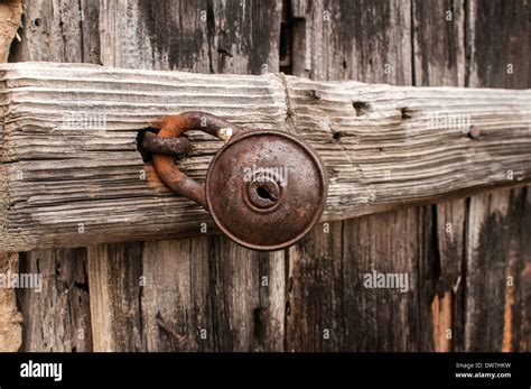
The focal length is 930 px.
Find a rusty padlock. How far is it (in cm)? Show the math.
Pixel: (247, 179)
Endpoints: (152, 135), (318, 215)
Apparent span = sqrt((318 - 152)^2 + (215 - 135)^2) = 184 px
Physical span: about 10.3 cm
Depth = focal length * physical span / apparent span = 930 * 10.3 / 184 = 52.1 cm
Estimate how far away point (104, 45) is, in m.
0.566
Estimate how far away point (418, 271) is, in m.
0.668
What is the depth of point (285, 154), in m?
0.519
